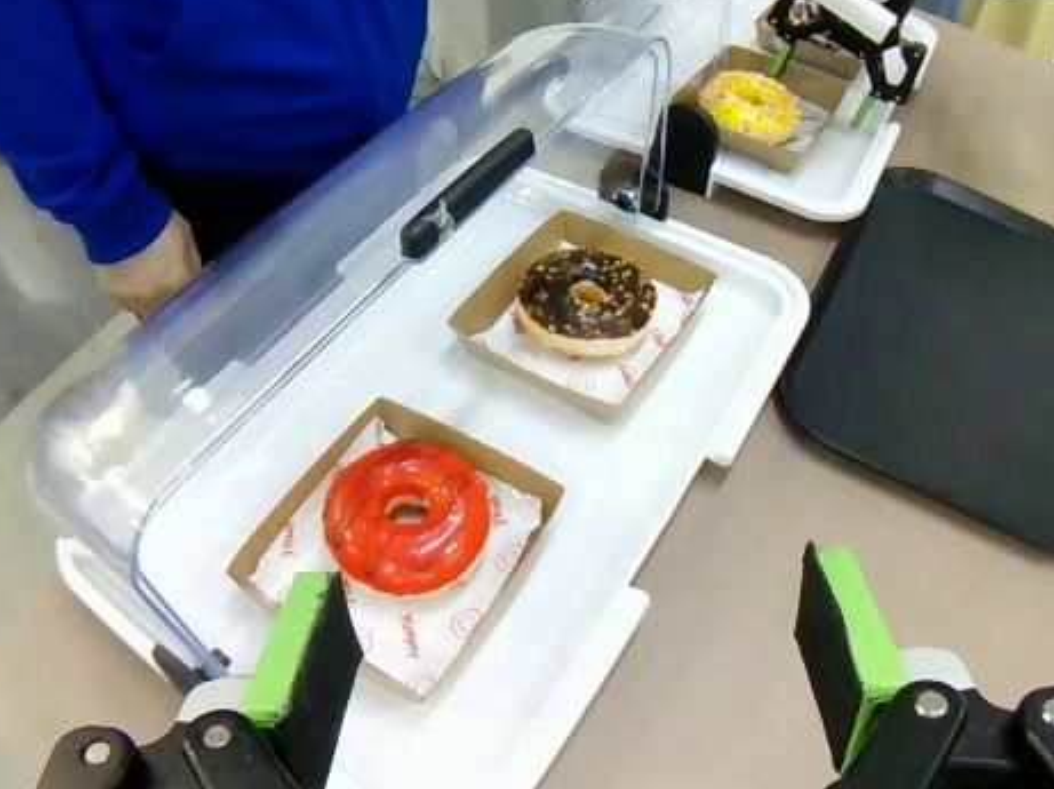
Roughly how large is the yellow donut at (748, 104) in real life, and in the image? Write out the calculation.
Real size ≈ 9.3 cm
Opposite edges: (700, 91), (798, 118)
Size in pixels = √((798 - 700)² + (118 - 91)²) = 102 px
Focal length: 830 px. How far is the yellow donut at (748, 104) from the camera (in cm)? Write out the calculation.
Depth = focal length × real size / size in pixels = 830 × 9.3 / 102 = 75.7 cm
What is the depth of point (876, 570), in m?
0.45
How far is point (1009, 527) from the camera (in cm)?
45.1
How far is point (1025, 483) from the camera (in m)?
0.48
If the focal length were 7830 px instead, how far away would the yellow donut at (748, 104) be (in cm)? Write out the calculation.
Depth = focal length × real size / size in pixels = 7830 × 9.3 / 102 = 713.9 cm
